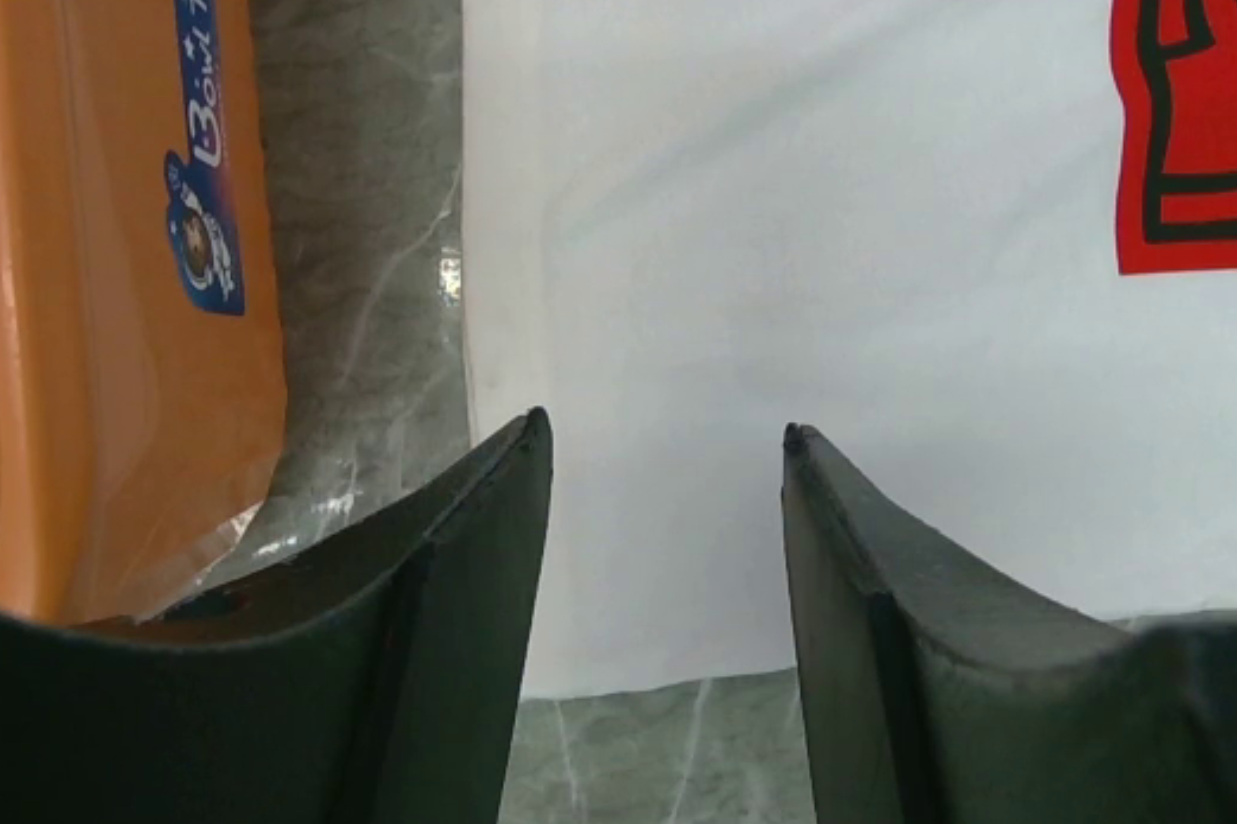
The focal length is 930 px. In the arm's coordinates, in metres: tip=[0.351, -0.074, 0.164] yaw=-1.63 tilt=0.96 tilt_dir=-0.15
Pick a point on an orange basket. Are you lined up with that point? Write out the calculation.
Orange basket: at (112, 295)
Going straight down, the gripper lands at: (624, 419)
Offset right in the image ≈ -0.101 m
Offset up in the image ≈ 0.025 m
Image right, in the arm's axes = (cos(yaw), sin(yaw)) = (cos(-1.63), sin(-1.63)) = (-0.059, -0.998)
Image up, in the arm's axes = (-sin(yaw), cos(yaw)) = (0.998, -0.059)
Move = offset right × image right + offset up × image up = -0.101 × (-0.059, -0.998) + 0.025 × (0.998, -0.059) = (0.031, 0.099) m
Target = tip + move = (0.351, -0.074) + (0.031, 0.099) = (0.382, 0.025) m
Distance to move = √(0.031² + 0.099²) = 0.104 m
Lined up (within 0.02 m)? 0.104 ≥ 0.02, so no
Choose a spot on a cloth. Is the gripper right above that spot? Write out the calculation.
Cloth: at (993, 129)
Going straight down, the gripper lands at: (624, 419)
Offset right in the image ≈ 0.121 m
Offset up in the image ≈ 0.098 m
Image right, in the arm's axes = (cos(yaw), sin(yaw)) = (cos(-1.63), sin(-1.63)) = (-0.059, -0.998)
Image up, in the arm's axes = (-sin(yaw), cos(yaw)) = (0.998, -0.059)
Move = offset right × image right + offset up × image up = 0.121 × (-0.059, -0.998) + 0.098 × (0.998, -0.059) = (0.091, -0.127) m
Target = tip + move = (0.351, -0.074) + (0.091, -0.127) = (0.442, -0.201) m
Distance to move = √(0.091² + (-0.127)²) = 0.156 m
Lined up (within 0.02 m)? 0.156 ≥ 0.02, so no
